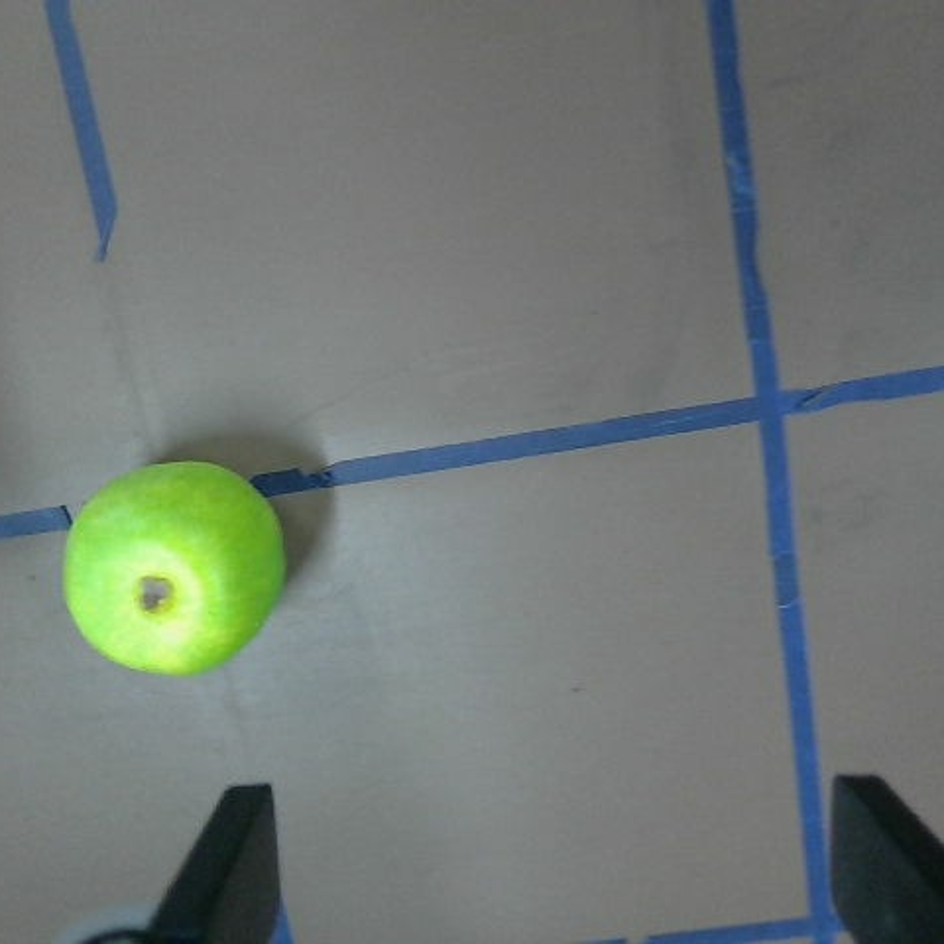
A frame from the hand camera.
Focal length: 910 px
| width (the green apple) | 0.076 m. |
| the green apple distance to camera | 0.319 m. |
